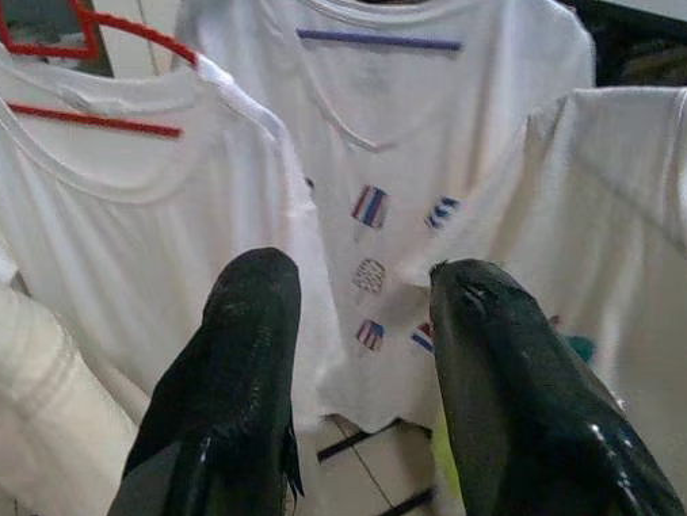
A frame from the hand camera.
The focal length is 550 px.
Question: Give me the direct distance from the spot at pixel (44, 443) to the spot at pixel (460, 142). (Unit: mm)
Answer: 379 millimeters

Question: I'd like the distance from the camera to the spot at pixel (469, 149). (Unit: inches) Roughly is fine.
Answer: 19 inches

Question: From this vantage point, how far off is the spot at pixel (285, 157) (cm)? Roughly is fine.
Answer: 33 centimeters

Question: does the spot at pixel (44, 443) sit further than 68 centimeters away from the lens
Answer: nope

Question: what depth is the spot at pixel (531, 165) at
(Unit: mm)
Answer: 456 millimeters

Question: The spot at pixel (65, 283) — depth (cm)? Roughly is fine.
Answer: 43 centimeters

